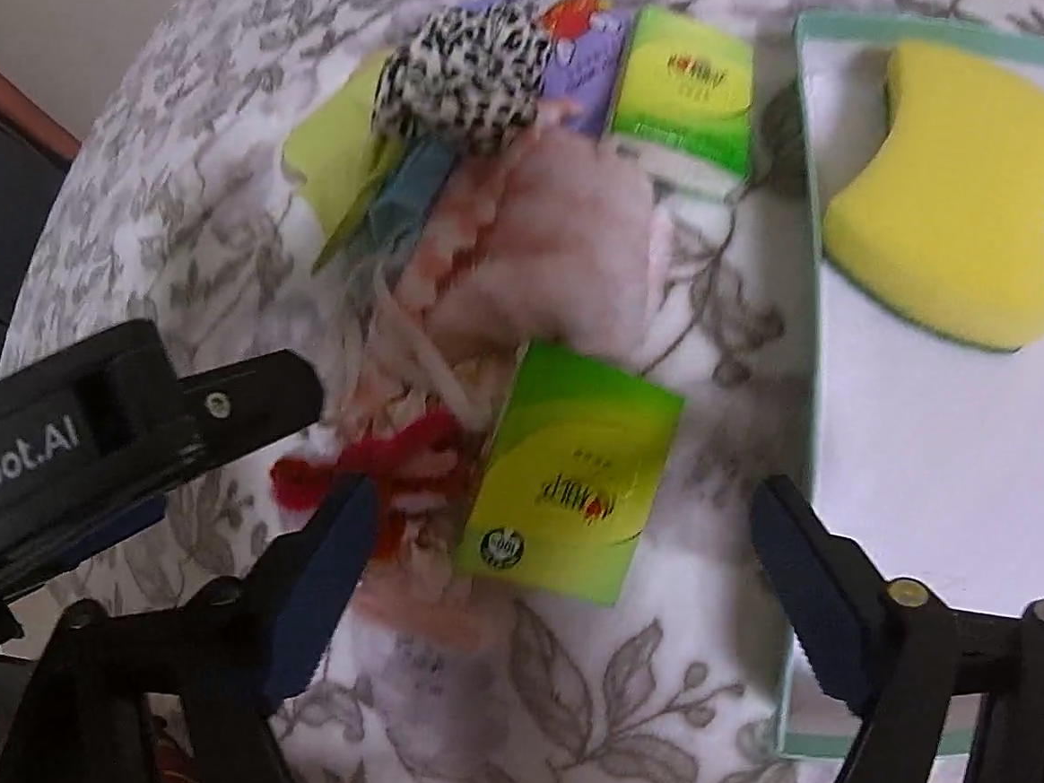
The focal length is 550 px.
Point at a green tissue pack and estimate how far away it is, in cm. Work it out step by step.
Position in the image: (582, 441)
Endpoints: (534, 587), (607, 365)
Span in pixels = √((607 − 534)² + (587 − 365)²) = 234 px
Actual span ≈ 6.1 cm
Distance from the camera = focal length × actual span / span in pixels = 550 × 6.1 / 234 = 14.3 cm
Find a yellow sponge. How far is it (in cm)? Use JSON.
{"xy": [945, 223], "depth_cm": 12.3}
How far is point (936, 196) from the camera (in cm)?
12.6
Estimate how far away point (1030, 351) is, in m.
0.129
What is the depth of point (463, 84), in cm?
14.6
